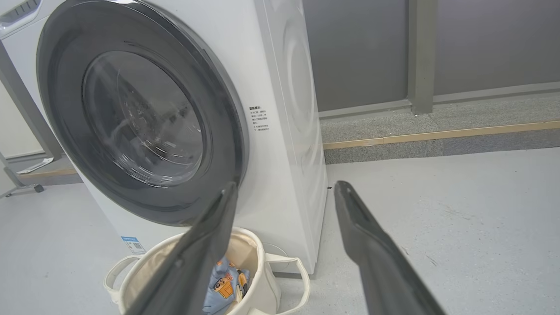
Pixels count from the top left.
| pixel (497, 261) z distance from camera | 59.6 centimeters |
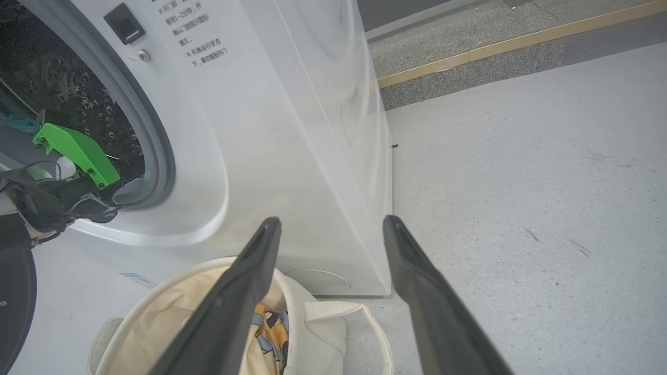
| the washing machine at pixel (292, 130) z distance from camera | 20.5 centimeters |
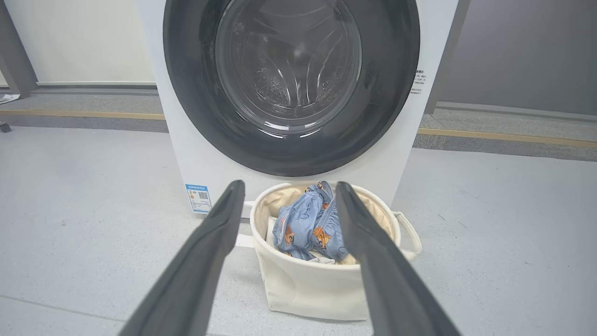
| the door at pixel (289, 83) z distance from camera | 51.4 centimeters |
